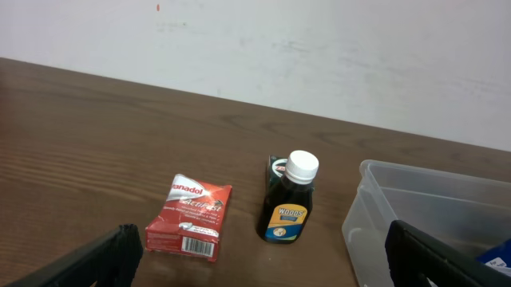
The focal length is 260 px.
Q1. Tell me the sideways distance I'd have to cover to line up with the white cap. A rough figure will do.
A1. 4 centimeters to the right.

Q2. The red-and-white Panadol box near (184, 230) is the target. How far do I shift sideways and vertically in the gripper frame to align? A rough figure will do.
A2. 7 centimeters to the left, 11 centimeters down.

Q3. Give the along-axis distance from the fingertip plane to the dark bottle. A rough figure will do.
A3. 14 centimeters.

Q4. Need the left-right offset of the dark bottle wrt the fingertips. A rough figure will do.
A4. 3 centimeters to the right.

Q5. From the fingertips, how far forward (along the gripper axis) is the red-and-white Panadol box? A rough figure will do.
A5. 11 centimeters.

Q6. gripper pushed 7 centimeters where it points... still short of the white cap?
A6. Yes.

